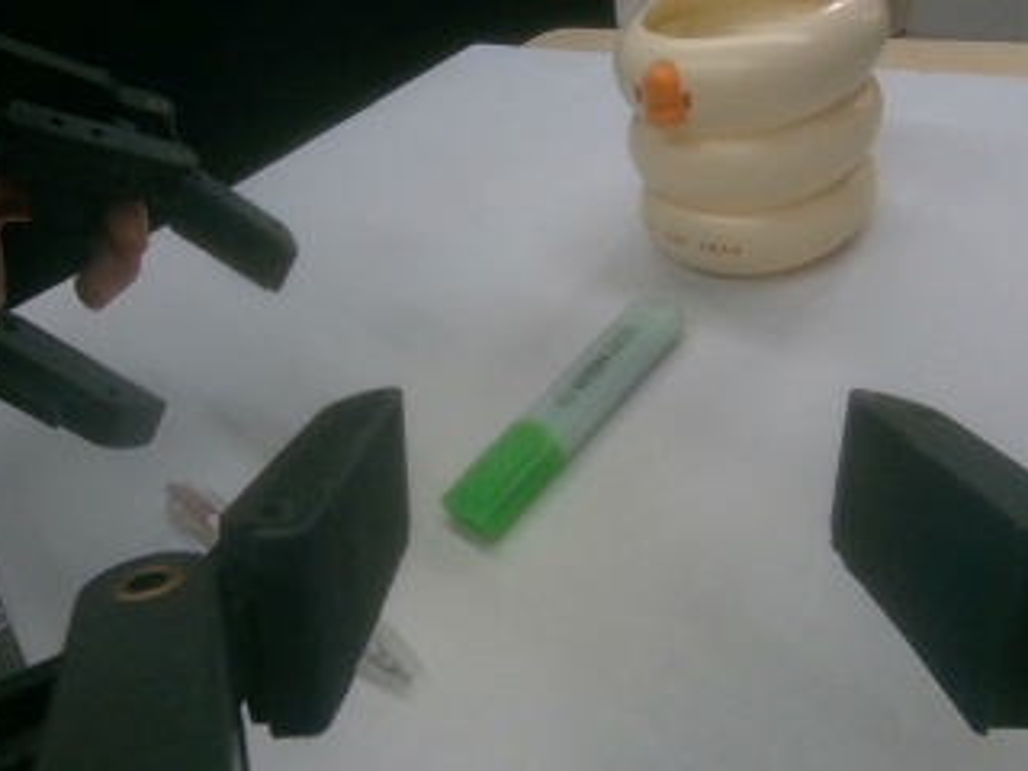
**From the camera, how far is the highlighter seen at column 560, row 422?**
Around 24.4 cm.

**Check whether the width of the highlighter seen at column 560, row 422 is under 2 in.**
Yes.

